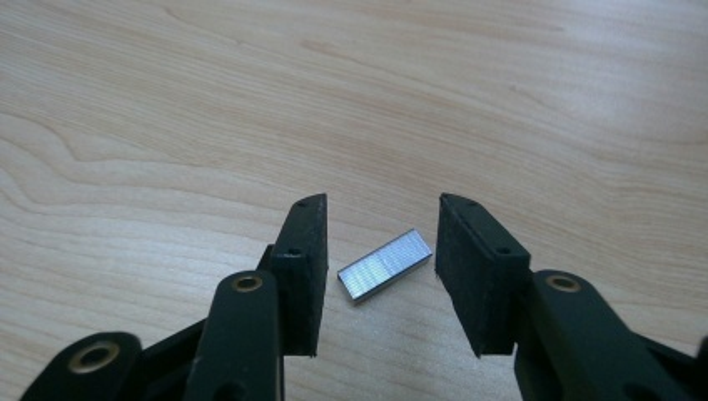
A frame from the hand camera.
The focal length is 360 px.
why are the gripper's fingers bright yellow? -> they're not yellow, they're black
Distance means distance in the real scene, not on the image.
From pixel [363, 79], how far is pixel [29, 17]? Tell me briefly. -> Best guess: 20.1cm.
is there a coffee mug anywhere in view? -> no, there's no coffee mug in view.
Which of pixel [293, 82] and pixel [485, 236] is the camera farther from? Tell me briefly. -> Pixel [293, 82] is further.
Judging from the image, how far is pixel [538, 196] from the staple strip @ [384, 264]? Tell me briefly. -> About 7.8cm, straight-line.
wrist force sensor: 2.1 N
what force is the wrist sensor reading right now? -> 2.1 N
Where along the depth axis is the staple strip @ [384, 264], counting from the camera? Tell me briefly. -> The camera is 13.4cm from the staple strip @ [384, 264].
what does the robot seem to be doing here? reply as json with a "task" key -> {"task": "picking up the small silver block from the wooden surface"}
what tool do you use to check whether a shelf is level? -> a spirit level
